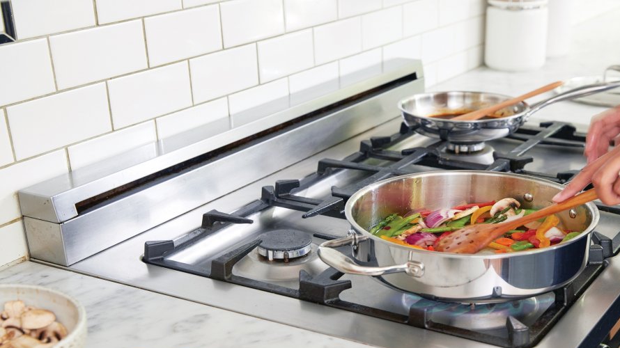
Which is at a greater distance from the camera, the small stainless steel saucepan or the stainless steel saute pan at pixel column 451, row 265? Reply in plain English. The more distant is the small stainless steel saucepan.
